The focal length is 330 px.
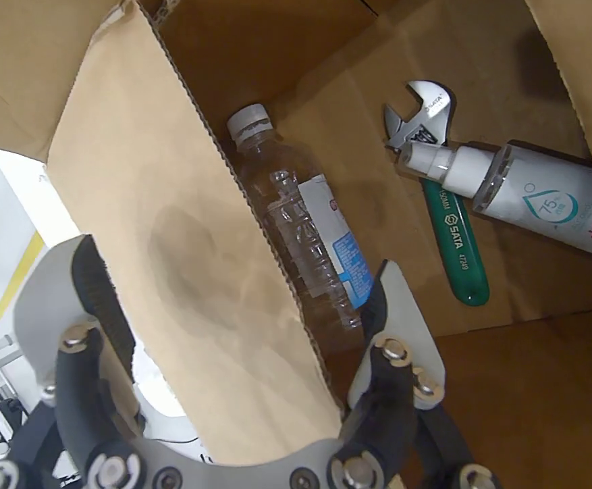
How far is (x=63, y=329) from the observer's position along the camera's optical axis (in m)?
0.076

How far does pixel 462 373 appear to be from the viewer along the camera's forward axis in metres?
0.218

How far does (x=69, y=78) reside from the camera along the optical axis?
0.117 meters

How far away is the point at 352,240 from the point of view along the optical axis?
236 mm

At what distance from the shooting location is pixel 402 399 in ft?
0.269

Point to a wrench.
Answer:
(445,213)

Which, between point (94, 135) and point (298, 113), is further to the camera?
point (298, 113)

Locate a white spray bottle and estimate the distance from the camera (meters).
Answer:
(527,190), 0.179 meters

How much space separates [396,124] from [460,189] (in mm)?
58

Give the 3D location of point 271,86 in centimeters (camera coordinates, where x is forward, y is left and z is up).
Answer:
(21.9, 1.6, 10.6)

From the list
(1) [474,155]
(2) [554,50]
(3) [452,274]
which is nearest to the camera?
(2) [554,50]

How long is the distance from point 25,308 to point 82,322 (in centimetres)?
1.6

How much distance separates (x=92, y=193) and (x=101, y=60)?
6.1cm

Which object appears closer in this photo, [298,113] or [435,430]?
[435,430]

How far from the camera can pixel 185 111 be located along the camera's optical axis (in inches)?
3.89

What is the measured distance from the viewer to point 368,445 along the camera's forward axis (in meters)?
0.070

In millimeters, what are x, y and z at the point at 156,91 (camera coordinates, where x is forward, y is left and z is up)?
(101, 46, 51)

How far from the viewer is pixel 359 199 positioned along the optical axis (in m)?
0.254

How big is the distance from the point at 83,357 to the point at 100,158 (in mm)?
94

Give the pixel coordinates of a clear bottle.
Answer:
[305, 227]
